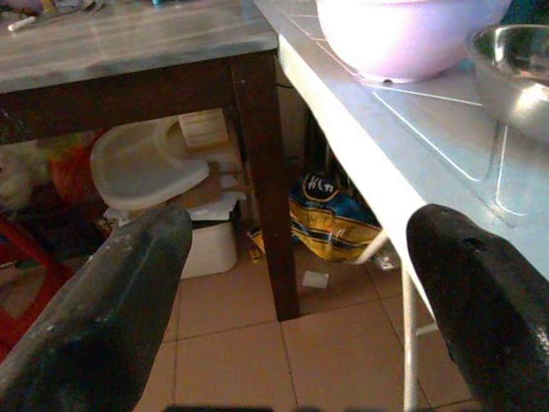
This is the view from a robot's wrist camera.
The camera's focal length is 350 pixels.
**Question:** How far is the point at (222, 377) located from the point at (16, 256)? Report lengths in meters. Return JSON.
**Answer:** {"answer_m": 0.672}

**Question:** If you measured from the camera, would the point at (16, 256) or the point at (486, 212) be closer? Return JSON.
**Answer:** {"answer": "point at (486, 212)"}

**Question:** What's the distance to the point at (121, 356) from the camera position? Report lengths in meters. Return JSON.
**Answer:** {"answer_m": 0.062}

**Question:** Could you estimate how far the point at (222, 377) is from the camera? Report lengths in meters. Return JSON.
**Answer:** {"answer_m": 0.813}

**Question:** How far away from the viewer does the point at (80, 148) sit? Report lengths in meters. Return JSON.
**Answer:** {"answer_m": 0.993}

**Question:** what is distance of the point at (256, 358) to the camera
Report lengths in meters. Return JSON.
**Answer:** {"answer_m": 0.836}

